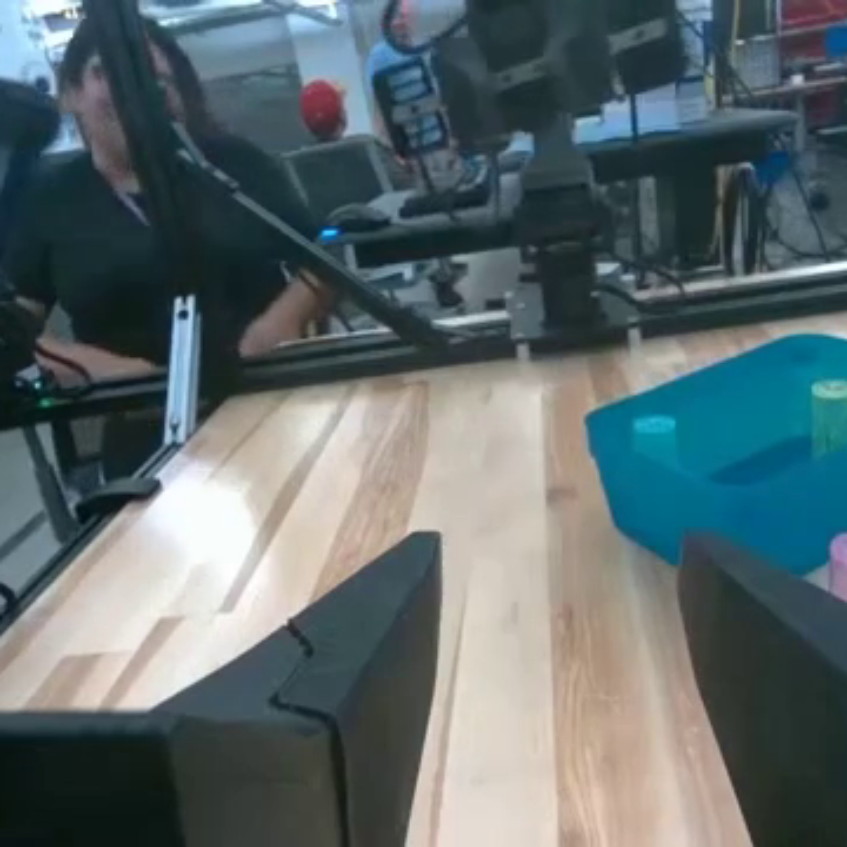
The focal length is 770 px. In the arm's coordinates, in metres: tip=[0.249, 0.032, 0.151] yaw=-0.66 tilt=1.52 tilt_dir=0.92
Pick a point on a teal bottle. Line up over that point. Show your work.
Teal bottle: pixel (655, 436)
Spot straight below the gripper: below the picture
Error right in the picture ≈ 0.062 m
Error up in the picture ≈ 0.274 m
Picture right, in the arm's axes = (cos(yaw), sin(yaw)) = (cos(-0.66), sin(-0.66)) = (0.790, -0.613)
Picture up, in the arm's axes = (-sin(yaw), cos(yaw)) = (0.613, 0.790)
Move = error right × picture right + error up × picture up = 0.062 × (0.790, -0.613) + 0.274 × (0.613, 0.790) = (0.217, 0.178) m
Goal = tip + move = (0.249, 0.032) + (0.217, 0.178) = (0.466, 0.210) m
Length of the move = √(0.217² + 0.178²) = 0.281 m
Already lined up (within 0.02 m)? 0.281 ≥ 0.02, so no
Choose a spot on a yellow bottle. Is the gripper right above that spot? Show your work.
Yellow bottle: pixel (834, 412)
Spot straight below the gripper: below the picture
Error right in the picture ≈ 0.160 m
Error up in the picture ≈ 0.286 m
Picture right, in the arm's axes = (cos(yaw), sin(yaw)) = (cos(-0.66), sin(-0.66)) = (0.790, -0.613)
Picture up, in the arm's axes = (-sin(yaw), cos(yaw)) = (0.613, 0.790)
Move = error right × picture right + error up × picture up = 0.160 × (0.790, -0.613) + 0.286 × (0.613, 0.790) = (0.302, 0.128) m
Goal = tip + move = (0.249, 0.032) + (0.302, 0.128) = (0.551, 0.160) m
Length of the move = √(0.302² + 0.128²) = 0.328 m
Lined up (within 0.02 m)? 0.328 ≥ 0.02, so no
